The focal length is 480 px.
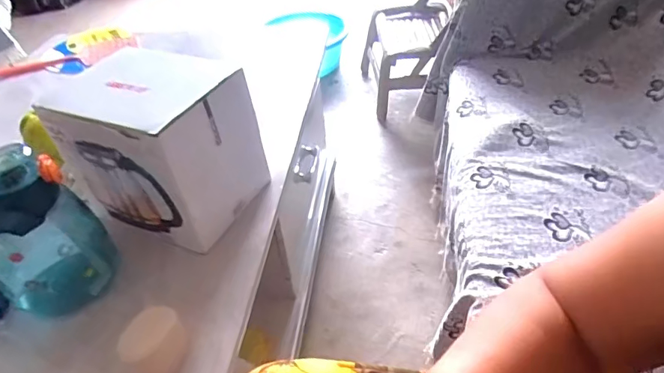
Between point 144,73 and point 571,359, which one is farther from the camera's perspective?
point 144,73

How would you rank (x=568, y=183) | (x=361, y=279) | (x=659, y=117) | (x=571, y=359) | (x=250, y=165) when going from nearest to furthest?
(x=571, y=359)
(x=250, y=165)
(x=568, y=183)
(x=659, y=117)
(x=361, y=279)

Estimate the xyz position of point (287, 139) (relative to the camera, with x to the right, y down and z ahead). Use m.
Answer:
(-0.198, -0.211, 2.181)

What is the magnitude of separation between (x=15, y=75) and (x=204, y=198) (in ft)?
2.690

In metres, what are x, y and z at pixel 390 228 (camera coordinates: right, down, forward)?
(0.157, 0.112, 1.295)

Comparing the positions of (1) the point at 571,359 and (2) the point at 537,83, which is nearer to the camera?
(1) the point at 571,359

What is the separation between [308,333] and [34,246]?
0.636m

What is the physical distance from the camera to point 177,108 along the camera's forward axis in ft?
2.011

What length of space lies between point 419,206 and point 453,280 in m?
0.365

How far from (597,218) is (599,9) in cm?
56.1

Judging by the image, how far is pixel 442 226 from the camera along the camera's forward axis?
1135mm

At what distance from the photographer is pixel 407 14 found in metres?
1.756

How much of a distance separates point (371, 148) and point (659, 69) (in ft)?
2.799

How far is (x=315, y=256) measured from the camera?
121.1 centimetres

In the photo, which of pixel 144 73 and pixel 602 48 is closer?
pixel 144 73

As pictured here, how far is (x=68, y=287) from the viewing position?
0.619m

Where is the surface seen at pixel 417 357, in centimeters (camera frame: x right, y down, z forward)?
(18.0, 36.0, 101.8)

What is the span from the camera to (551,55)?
3.733 feet

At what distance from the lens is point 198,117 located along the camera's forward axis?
580 millimetres

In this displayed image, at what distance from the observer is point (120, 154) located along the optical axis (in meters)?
0.583

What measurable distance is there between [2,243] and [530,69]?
1.056 metres

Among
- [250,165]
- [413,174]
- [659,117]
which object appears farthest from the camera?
[413,174]

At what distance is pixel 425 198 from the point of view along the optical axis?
133.8 centimetres
